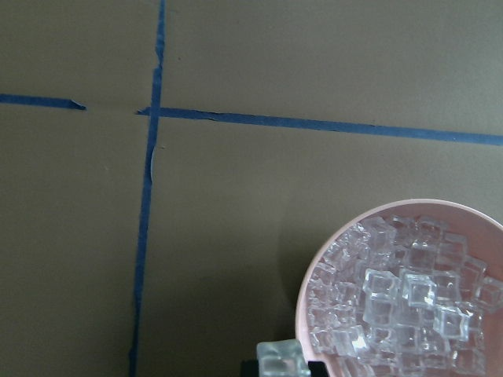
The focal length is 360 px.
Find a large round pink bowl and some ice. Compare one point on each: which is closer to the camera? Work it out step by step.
Large round pink bowl: at (482, 231), depth ≈ 30.5 cm
Ice: at (280, 357), depth ≈ 15.2 cm
Compare the depths: 15.2 < 30.5
Closer: ice
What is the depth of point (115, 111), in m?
0.391
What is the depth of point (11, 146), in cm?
39.3
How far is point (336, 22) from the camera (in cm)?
38.7
